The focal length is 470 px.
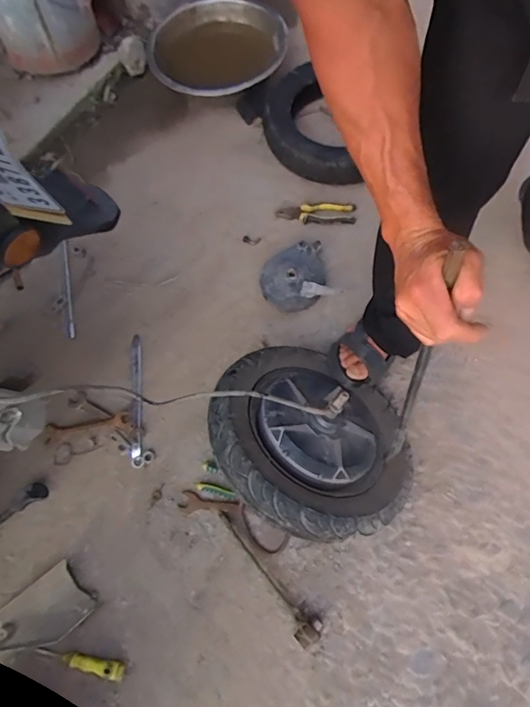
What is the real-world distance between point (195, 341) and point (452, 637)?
30.94 inches

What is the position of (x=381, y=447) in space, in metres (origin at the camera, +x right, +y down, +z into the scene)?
(0.216, 0.175, 0.868)

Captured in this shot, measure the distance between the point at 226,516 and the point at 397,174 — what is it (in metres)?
0.74

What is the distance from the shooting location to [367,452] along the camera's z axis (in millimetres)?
840

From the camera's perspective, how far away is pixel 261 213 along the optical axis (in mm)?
1195

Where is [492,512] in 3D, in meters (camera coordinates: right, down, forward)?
(0.448, 0.313, 0.922)

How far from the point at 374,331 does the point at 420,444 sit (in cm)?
25.0

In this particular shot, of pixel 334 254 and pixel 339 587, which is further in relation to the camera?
pixel 334 254

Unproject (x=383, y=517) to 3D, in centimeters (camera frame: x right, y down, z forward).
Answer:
(19.3, 26.8, 76.6)

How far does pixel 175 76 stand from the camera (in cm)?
131.8

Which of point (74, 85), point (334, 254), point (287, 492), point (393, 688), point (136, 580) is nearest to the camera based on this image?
point (287, 492)

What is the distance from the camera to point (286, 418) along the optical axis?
81.1 centimetres

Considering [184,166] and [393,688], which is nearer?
[393,688]

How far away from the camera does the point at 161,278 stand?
3.810 feet

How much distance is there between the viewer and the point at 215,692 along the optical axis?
0.85 m

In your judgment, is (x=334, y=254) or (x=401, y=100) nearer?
(x=401, y=100)

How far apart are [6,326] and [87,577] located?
24.46 inches

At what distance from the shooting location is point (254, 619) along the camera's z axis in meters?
0.89

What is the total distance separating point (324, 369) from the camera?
95.8 centimetres

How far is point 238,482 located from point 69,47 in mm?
1393

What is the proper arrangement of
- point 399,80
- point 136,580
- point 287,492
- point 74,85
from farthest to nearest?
point 74,85, point 136,580, point 287,492, point 399,80

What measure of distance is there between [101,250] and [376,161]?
92.4 centimetres

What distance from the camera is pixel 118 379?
1.06m
